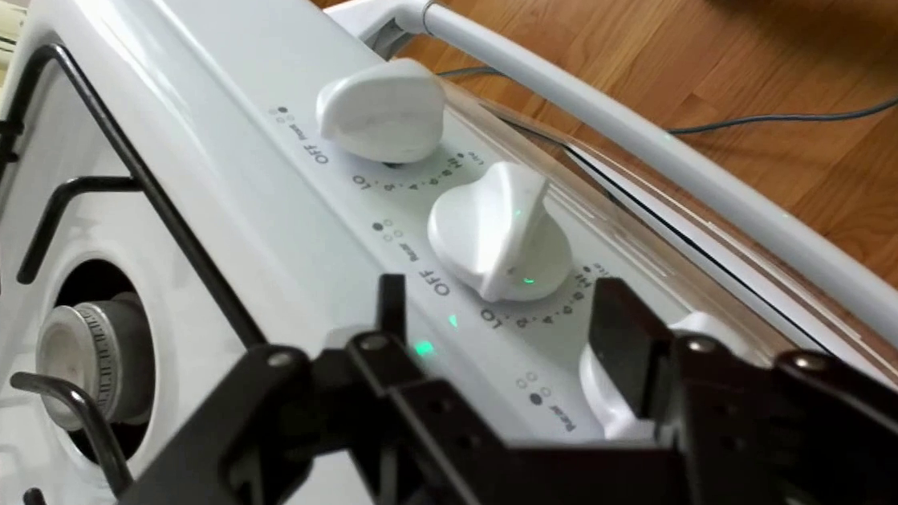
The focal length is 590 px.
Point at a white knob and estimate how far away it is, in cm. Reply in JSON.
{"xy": [500, 244], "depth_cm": 18.5}
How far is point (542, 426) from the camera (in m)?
0.166
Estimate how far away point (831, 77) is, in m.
0.865
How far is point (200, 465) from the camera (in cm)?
8.9
